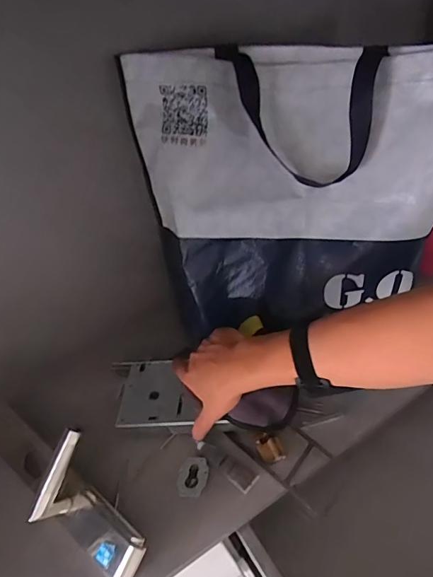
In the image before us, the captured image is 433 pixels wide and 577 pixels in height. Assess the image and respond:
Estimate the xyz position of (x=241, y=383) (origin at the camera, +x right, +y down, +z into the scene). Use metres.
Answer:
(0.030, 0.106, 0.470)

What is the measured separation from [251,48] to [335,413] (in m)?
0.486

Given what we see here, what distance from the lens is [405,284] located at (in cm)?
59.3

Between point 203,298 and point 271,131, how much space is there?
0.244 meters

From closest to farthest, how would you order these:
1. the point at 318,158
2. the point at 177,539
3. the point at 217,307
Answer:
1. the point at 177,539
2. the point at 318,158
3. the point at 217,307

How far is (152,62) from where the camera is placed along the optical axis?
560 mm

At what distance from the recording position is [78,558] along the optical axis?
513 mm

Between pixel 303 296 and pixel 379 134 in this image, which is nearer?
pixel 379 134

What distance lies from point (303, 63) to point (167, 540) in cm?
61.3

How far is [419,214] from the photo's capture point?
55.2 centimetres

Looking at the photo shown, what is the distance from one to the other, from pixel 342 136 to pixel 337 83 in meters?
0.064

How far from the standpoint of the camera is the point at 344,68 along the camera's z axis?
0.554 meters

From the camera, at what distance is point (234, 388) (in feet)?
1.569

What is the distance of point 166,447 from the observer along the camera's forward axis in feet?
1.968

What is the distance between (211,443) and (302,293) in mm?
248

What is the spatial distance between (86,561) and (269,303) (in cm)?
40.0

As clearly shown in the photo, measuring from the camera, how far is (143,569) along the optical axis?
0.489 m

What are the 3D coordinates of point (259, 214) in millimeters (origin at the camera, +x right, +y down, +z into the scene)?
(62, -97, 601)

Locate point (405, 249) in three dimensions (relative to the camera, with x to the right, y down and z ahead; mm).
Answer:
(260, -51, 572)

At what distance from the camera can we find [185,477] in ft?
1.786

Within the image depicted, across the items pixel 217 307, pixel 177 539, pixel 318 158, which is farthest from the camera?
pixel 217 307

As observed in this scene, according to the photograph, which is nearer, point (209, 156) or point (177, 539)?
point (177, 539)

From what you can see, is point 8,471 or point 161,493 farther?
point 8,471
